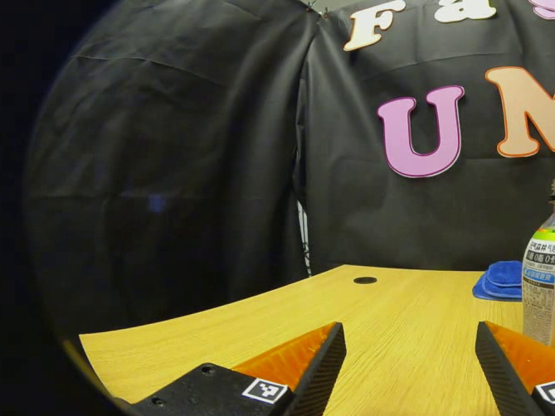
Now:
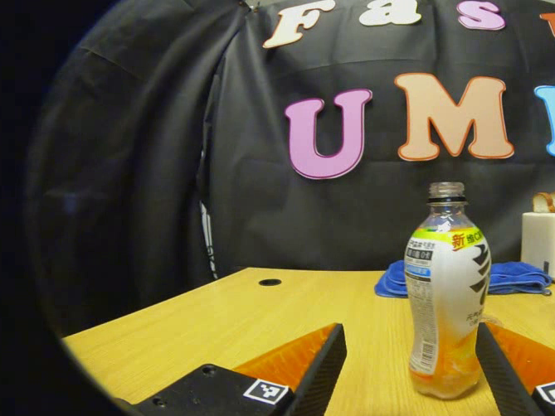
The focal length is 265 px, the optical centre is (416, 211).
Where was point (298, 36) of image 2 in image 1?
[377, 38]
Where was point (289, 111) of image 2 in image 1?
[381, 111]
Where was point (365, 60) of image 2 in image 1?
[451, 57]
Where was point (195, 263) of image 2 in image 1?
[290, 260]
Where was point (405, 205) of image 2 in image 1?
[505, 203]
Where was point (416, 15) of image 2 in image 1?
[491, 9]
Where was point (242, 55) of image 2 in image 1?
[325, 59]
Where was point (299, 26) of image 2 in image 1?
[375, 28]
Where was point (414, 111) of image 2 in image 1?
[509, 106]
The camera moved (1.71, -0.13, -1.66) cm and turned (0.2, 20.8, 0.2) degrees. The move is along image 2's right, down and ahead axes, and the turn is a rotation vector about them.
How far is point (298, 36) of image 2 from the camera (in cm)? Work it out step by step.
Same point in image 1: (377, 38)
Lens distortion: too large to triangulate
Depth by eye: about 81.2 cm
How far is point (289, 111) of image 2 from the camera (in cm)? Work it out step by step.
Same point in image 1: (381, 111)
Lens distortion: too large to triangulate
Depth by eye: about 77.8 cm
